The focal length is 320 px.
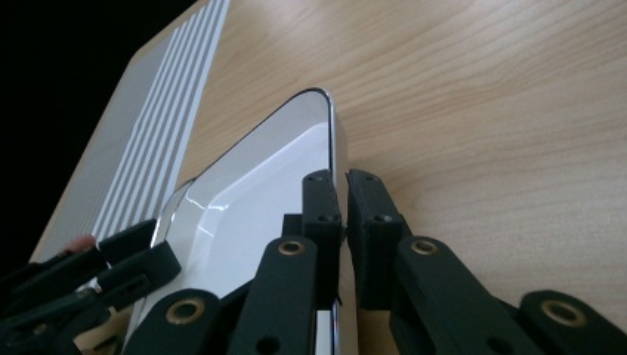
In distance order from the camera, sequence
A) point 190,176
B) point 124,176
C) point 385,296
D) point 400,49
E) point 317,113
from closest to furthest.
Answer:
1. point 385,296
2. point 317,113
3. point 400,49
4. point 190,176
5. point 124,176

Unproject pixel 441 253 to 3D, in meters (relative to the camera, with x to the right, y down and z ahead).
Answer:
(0.027, 0.016, 0.068)

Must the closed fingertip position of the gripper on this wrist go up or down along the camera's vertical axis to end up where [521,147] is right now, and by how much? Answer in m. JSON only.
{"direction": "up", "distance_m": 0.019}

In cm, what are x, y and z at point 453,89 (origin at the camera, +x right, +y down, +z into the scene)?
(7.3, -4.6, 16.8)

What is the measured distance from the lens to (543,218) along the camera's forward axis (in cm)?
11.9

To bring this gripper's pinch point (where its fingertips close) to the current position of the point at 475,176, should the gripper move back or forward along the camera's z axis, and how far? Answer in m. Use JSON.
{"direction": "forward", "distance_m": 0.028}

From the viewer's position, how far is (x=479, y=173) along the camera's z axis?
0.140 metres

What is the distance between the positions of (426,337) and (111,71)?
828mm

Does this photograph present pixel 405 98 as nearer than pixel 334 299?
No

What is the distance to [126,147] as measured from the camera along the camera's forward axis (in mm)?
424

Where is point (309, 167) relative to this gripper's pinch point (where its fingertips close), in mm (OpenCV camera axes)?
(-11, -12, 70)

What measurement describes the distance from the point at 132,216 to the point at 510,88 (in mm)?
332

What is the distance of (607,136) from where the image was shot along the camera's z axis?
0.119 m

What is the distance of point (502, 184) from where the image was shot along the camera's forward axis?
13.3 centimetres

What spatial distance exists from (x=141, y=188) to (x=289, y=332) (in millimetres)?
339

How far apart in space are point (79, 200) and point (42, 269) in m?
0.278

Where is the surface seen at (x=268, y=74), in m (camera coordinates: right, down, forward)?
(-0.040, -0.092, 0.289)

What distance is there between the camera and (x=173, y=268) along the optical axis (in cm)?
19.3

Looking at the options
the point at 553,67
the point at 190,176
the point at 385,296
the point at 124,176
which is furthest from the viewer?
the point at 124,176

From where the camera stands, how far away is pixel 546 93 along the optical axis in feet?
0.455

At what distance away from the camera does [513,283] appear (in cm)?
11.5

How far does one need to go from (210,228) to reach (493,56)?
20.4cm

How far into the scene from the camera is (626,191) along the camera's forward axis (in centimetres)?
10.9

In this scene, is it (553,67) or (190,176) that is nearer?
(553,67)

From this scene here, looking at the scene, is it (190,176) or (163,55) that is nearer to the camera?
(190,176)

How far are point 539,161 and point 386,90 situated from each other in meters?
0.093

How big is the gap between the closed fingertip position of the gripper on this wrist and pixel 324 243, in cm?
3.7
